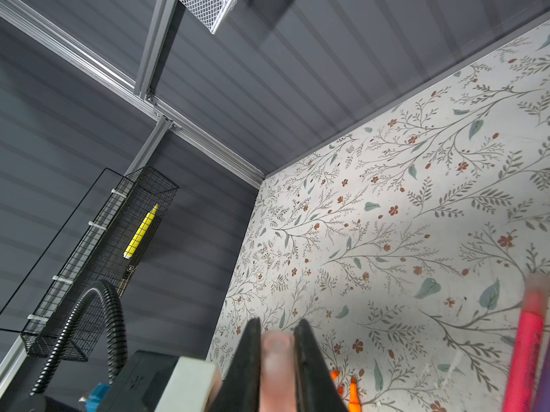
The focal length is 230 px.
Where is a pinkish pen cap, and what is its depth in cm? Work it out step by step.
Position in the image: (537, 282)
Edge pixels: (532, 312), (540, 273)
Size in the image = √((540 − 532)² + (312 − 273)²) = 40 px
Actual size ≈ 3.6 cm
Depth = focal length × actual size / size in the image = 230 × 3.6 / 40 = 20.7 cm
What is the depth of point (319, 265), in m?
0.452
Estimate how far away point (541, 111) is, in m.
0.282
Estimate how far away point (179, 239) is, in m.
0.693
